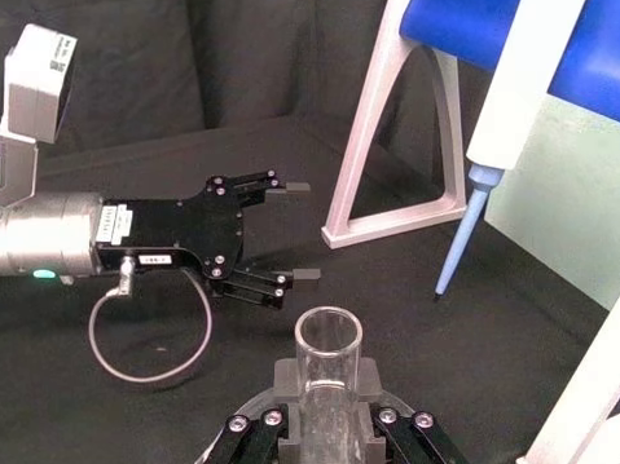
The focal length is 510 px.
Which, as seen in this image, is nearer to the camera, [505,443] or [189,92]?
[505,443]

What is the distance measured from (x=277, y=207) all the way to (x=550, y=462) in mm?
366

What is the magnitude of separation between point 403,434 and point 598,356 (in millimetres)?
178

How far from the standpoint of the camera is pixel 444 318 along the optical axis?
1.432 feet

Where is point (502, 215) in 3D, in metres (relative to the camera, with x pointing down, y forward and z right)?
(-0.032, 0.944, 0.351)

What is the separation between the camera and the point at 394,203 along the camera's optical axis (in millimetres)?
587

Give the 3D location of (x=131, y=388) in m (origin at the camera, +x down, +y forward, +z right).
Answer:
(0.115, 0.370, -0.131)

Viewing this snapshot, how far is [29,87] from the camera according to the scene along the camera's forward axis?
0.220m

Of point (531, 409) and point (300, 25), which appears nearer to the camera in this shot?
point (531, 409)

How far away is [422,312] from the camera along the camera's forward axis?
17.43 inches

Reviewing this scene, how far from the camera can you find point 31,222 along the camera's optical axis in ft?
1.028

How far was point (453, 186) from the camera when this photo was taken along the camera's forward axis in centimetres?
54.2

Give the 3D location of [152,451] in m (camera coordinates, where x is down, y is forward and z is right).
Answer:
(0.143, 0.330, -0.103)

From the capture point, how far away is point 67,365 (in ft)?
1.269

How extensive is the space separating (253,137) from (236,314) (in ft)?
1.201

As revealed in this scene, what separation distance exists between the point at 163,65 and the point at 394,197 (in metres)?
0.359

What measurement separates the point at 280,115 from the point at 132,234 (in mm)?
506

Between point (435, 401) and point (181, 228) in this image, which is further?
point (435, 401)

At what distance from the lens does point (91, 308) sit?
0.438 m

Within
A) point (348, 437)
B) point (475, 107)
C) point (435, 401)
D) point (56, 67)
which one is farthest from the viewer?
point (475, 107)

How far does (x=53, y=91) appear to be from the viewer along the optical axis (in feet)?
0.731

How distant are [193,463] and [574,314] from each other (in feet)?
1.064

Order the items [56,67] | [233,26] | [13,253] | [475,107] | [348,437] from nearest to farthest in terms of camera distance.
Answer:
[348,437]
[56,67]
[13,253]
[233,26]
[475,107]
